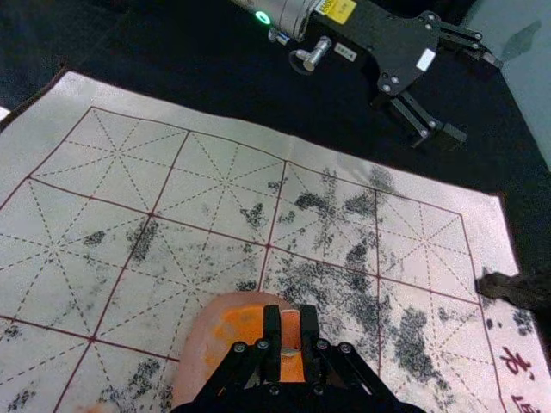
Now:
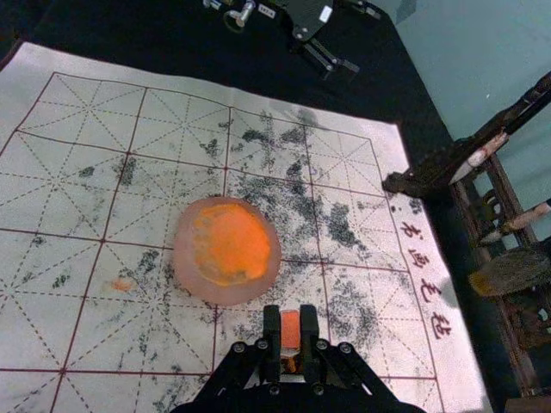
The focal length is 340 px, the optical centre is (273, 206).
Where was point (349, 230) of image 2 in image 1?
[424, 353]
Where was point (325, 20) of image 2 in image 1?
[424, 68]
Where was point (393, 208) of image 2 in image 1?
[489, 323]
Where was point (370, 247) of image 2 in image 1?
[454, 385]
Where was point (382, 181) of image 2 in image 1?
[476, 280]
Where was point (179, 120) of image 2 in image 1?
[220, 175]
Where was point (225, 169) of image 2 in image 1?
[268, 246]
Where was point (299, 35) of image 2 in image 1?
[386, 87]
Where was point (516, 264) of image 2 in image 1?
out of view
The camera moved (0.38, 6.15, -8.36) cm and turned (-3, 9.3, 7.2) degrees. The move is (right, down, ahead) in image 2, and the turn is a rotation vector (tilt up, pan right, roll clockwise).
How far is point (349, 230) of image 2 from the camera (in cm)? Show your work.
In image 1: (424, 353)
Lens distortion: small
Corrected for the turn = (424, 353) rotated by (3, -9.3, -7.2) degrees = (374, 309)
Disparity in y = 309 - 230 = 79 px
Pixels from centre = 309 - 206 = 103 px
Depth = (focal length * move down - pixels from centre * move ahead) / disparity = (340 * 6.15 - 103 * (-8.36)) / 79 = (2091 - (-861.08)) / 79 = 2952.08 / 79 = 37.4 cm
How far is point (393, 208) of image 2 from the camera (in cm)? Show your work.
In image 1: (489, 323)
Lens distortion: small
Corrected for the turn = (489, 323) rotated by (3, -9.3, -7.2) degrees = (426, 273)
Disparity in y = 273 - 208 = 65 px
Pixels from centre = 273 - 206 = 67 px
Depth = (focal length * move down - pixels from centre * move ahead) / disparity = (340 * 6.15 - 67 * (-8.36)) / 65 = (2091 - (-560.12)) / 65 = 2651.12 / 65 = 40.8 cm
